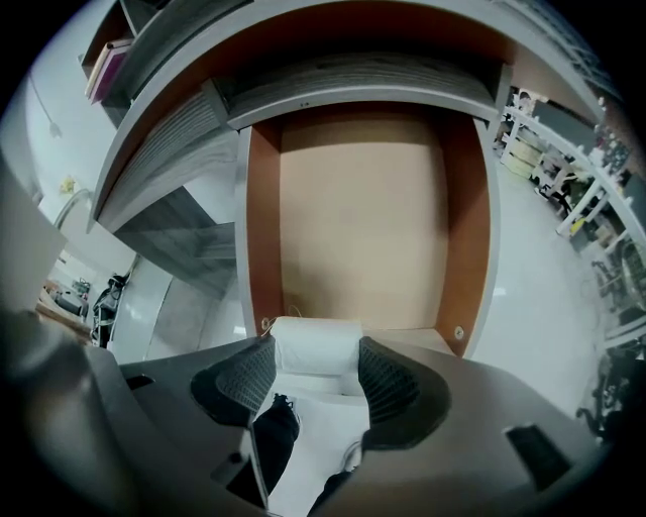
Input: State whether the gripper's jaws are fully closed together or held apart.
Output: Held apart, with a white item between them
Input: How far into the scene is the open drawer at 363,223, counting from the camera? Roughly is fine.
Output: 131mm.
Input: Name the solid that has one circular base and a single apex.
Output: A cone
Input: How far away does the spot at pixel 343,182 sit from the point where this was shot? Roughly is fine.
Output: 128mm.
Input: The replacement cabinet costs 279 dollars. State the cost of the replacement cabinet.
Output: 279 dollars
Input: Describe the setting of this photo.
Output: It is an indoor space with grey wood-look furniture and a pale, shiny floor.
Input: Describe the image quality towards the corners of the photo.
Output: The corners are black and the view near them is curved and distorted by the wide lens.
